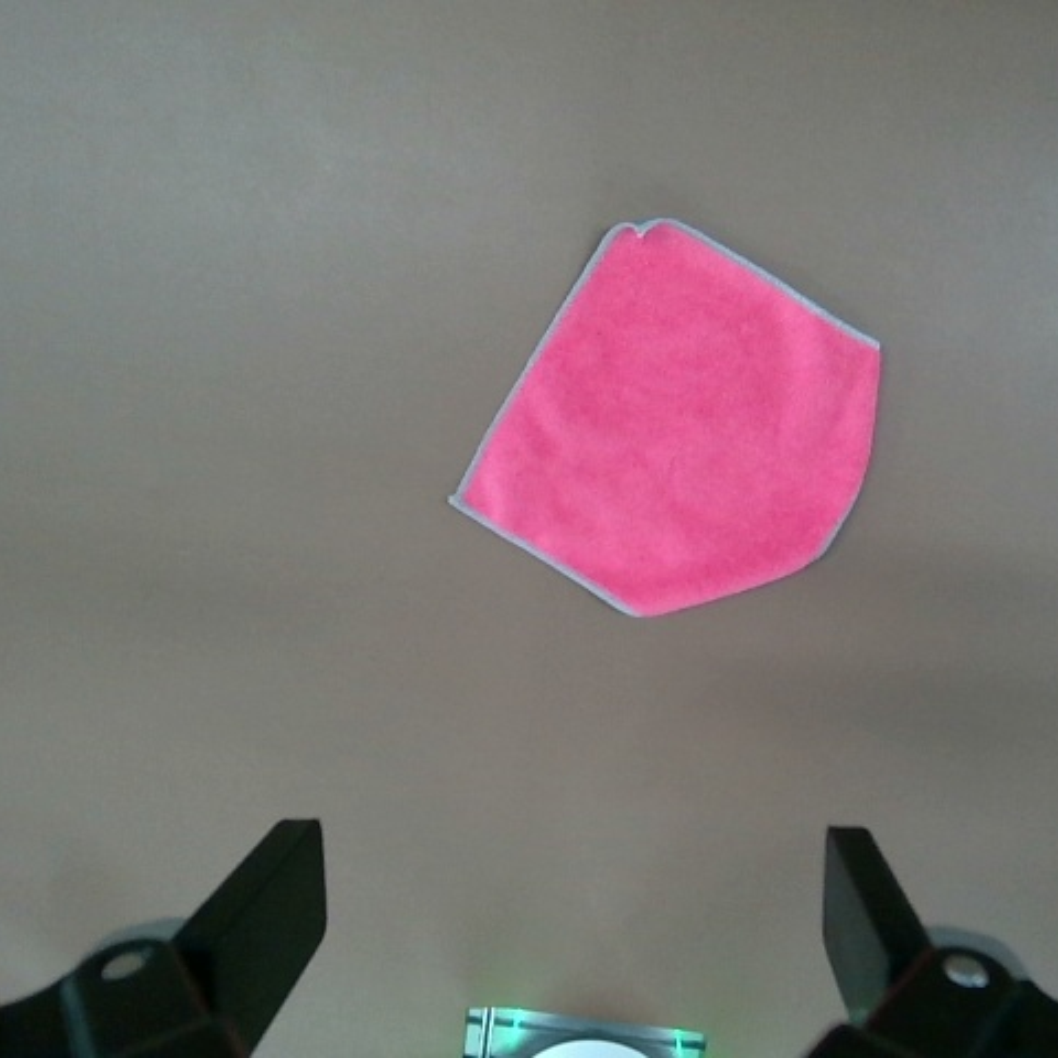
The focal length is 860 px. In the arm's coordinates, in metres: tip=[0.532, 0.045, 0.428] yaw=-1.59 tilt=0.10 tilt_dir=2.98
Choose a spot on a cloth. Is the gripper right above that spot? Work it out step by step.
Cloth: at (679, 441)
Where the gripper would land: (624, 485)
Error right in the image ≈ 0.037 m
Error up in the image ≈ 0.029 m
Image right, in the arm's axes = (cos(yaw), sin(yaw)) = (cos(-1.59), sin(-1.59)) = (-0.019, -1.000)
Image up, in the arm's axes = (-sin(yaw), cos(yaw)) = (1.000, -0.019)
Move = error right × image right + error up × image up = 0.037 × (-0.019, -1.000) + 0.029 × (1.000, -0.019) = (0.028, -0.038) m
Goal = tip + move = (0.532, 0.045) + (0.028, -0.038) = (0.560, 0.007) m
Length of the move = √(0.028² + (-0.038)²) = 0.047 m
Lined up (within 0.02 m)? 0.047 ≥ 0.02, so no
